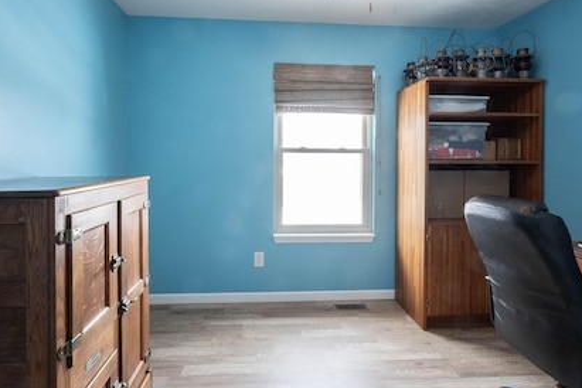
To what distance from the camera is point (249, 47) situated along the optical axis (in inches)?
116

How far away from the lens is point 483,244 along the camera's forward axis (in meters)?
1.54

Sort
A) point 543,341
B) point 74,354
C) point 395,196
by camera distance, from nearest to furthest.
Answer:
1. point 74,354
2. point 543,341
3. point 395,196

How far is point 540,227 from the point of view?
1249 mm

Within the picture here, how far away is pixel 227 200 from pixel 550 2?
297cm

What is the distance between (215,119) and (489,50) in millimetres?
2496

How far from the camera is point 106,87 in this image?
2.53m

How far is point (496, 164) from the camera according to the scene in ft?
9.67

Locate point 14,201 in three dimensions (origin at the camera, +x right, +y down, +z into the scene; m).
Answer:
(-0.75, 0.02, 0.98)

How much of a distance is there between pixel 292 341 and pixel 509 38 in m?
3.08

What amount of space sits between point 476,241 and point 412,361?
3.63 ft

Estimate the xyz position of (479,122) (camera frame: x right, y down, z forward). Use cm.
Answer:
(152, -59, 284)

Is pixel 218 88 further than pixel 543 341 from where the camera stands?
Yes

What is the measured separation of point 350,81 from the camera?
303cm

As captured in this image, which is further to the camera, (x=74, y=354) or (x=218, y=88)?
(x=218, y=88)

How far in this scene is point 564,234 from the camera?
49.8 inches

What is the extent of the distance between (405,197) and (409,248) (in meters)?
0.41

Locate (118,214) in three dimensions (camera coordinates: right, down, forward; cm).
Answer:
(-70, 7, 145)

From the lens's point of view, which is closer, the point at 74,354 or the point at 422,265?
the point at 74,354

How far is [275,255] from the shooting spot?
3.16 m

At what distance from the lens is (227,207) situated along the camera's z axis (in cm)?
310

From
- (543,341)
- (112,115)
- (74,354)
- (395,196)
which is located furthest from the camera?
(395,196)

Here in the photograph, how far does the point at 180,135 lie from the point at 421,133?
6.41ft
